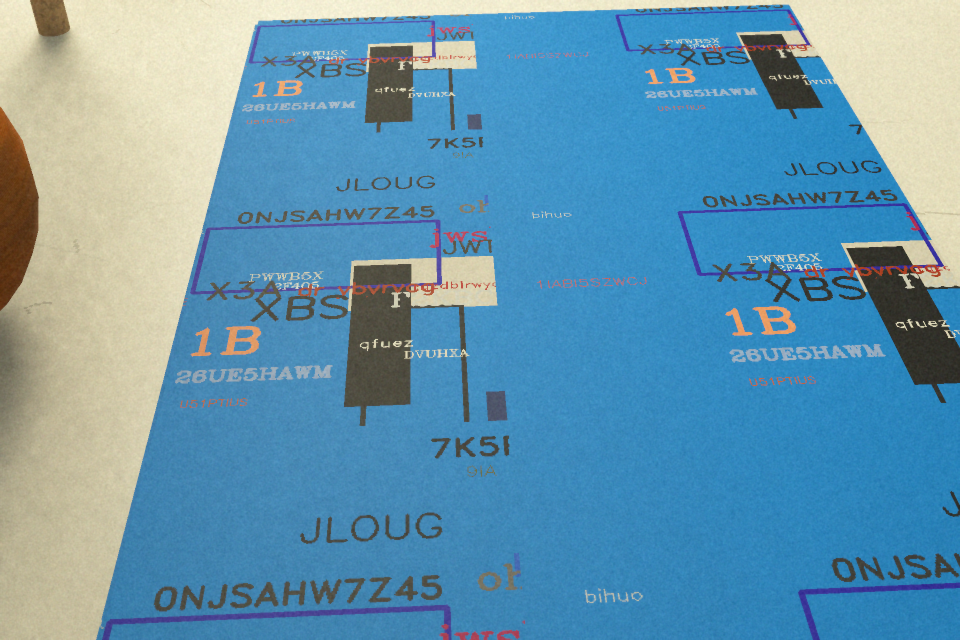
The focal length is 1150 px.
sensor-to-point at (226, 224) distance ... 22.4 cm
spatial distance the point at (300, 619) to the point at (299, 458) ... 3.0 cm
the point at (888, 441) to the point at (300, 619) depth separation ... 2.4 cm
